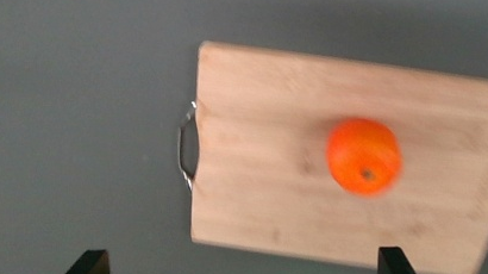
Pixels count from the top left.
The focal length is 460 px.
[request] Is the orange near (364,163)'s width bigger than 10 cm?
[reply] no
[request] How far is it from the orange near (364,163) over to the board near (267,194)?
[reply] 13.4 cm
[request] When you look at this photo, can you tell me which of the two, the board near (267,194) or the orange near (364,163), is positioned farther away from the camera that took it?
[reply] the board
